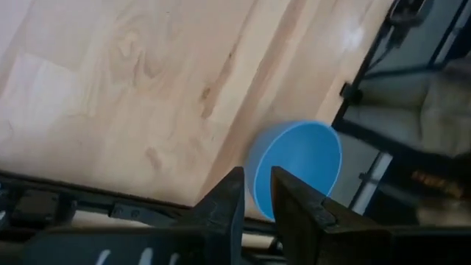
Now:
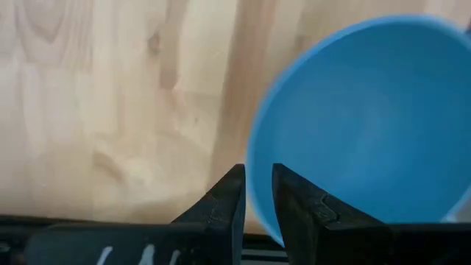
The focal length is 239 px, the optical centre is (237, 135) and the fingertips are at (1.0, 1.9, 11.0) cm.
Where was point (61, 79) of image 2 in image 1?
[148, 99]
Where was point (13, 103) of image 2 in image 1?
[112, 107]
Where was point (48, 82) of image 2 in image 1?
[139, 99]
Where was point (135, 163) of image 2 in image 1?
[169, 157]
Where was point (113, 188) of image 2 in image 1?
[150, 172]
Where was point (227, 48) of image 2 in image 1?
[240, 104]
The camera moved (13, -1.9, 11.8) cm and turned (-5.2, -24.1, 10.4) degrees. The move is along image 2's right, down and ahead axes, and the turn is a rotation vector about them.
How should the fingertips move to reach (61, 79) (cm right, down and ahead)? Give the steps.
Match in image 1: (148, 99)
Lens distortion: small
With the camera's turn undone = (148, 99) rotated by (5.2, 24.1, -10.4) degrees = (245, 86)
Parallax in x = 245 - 61 = 184 px
Pixels from centre = 245 - 237 = 8 px
Depth = (focal length * move right - pixels from centre * move ahead) / parallax = (239 * 13 - 8 * 11.8) / 184 = (3107 - 94.4) / 184 = 3012.6 / 184 = 16.4 cm
Right of the camera ~ -12.3 cm
Down from the camera ~ -3.8 cm
Offset = (right, down, depth) - fingertips = (-12.3, -3.8, 16.4) - (1.0, 1.9, 11.0) = (-13.3, -5.7, 5.4) cm
Between the fingers? no
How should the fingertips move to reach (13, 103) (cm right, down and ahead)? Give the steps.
Match in image 1: (112, 107)
Lens distortion: small
With the camera's turn undone = (112, 107) rotated by (5.2, 24.1, -10.4) degrees = (217, 101)
Parallax in x = 217 - 13 = 204 px
Pixels from centre = 217 - 237 = -20 px
Depth = (focal length * move right - pixels from centre * move ahead) / parallax = (239 * 13 - (-20) * 11.8) / 204 = (3107 - (-236)) / 204 = 3343 / 204 = 16.4 cm
Right of the camera ~ -15.6 cm
Down from the camera ~ -2.2 cm
Offset = (right, down, depth) - fingertips = (-15.6, -2.2, 16.4) - (1.0, 1.9, 11.0) = (-16.6, -4.1, 5.4) cm
Between the fingers? no
